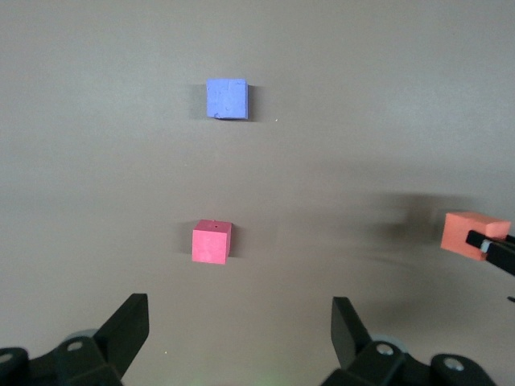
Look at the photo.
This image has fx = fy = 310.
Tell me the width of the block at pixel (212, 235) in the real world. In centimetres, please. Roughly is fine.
The block at pixel (212, 235): about 6 centimetres.
